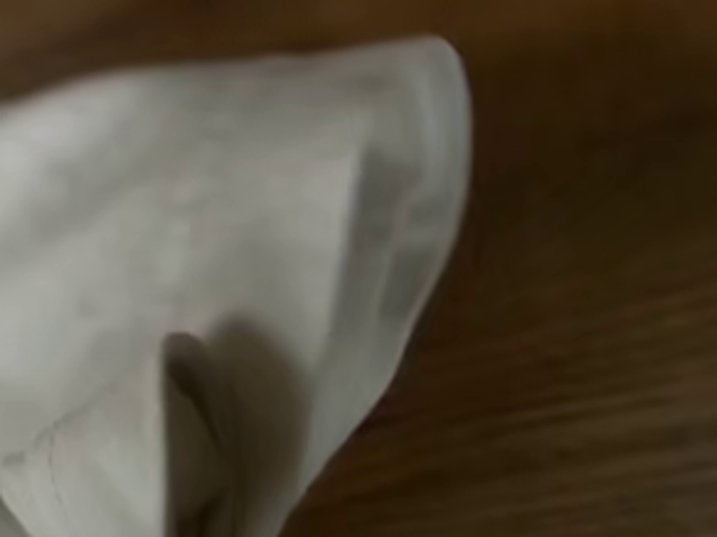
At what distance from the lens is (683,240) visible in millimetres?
149

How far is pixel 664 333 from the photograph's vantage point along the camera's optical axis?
150 millimetres

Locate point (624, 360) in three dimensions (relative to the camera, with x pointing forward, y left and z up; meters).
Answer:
(0.151, -0.045, -0.016)

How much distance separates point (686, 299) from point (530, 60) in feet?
0.159

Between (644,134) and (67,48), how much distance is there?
0.109 metres

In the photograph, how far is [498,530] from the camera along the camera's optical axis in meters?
0.155

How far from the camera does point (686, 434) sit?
0.151 m

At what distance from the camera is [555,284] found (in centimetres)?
15.1

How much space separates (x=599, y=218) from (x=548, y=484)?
0.158ft

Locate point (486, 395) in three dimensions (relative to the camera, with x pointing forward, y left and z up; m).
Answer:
(0.154, -0.022, -0.023)

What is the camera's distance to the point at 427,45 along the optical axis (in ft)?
0.495

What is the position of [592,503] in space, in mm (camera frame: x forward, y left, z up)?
(153, -41, -42)

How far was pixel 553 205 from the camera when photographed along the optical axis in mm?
151

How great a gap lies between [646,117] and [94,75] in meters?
0.102

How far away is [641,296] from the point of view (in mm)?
150

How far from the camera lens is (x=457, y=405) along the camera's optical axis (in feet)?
0.505

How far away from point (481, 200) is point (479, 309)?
0.020m
